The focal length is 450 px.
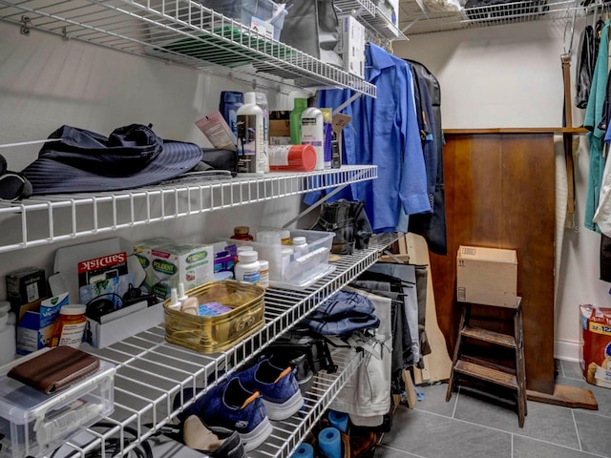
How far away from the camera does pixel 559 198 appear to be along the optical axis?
8.42ft

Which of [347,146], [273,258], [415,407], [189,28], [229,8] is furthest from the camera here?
[415,407]

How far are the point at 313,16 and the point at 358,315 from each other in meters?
0.98

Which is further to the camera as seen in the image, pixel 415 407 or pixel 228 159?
pixel 415 407

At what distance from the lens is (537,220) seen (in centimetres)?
247

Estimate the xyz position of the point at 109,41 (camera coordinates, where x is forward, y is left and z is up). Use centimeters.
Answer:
(102, 45, 43)

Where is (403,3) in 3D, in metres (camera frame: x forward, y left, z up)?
(2.44, -0.53, 1.23)

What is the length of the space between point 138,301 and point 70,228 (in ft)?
0.73

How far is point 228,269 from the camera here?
4.07 ft

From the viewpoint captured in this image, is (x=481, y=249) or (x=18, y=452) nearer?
(x=18, y=452)

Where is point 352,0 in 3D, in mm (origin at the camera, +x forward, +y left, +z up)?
(1618, -171, 828)

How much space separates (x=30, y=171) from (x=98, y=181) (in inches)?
3.8

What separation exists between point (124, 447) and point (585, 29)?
2.84m

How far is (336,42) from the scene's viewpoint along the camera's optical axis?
1451mm

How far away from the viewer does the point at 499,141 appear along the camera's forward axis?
2520 millimetres

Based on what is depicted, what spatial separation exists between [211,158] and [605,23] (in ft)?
7.65

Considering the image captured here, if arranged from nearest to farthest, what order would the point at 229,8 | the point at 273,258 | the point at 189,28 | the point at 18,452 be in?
the point at 18,452 → the point at 189,28 → the point at 229,8 → the point at 273,258

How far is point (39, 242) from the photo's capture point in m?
0.55

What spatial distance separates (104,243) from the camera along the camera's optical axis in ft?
3.40

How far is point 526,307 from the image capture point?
2.50m

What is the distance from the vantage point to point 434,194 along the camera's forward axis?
2.18 m

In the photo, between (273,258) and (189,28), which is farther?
(273,258)

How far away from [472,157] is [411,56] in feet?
2.83
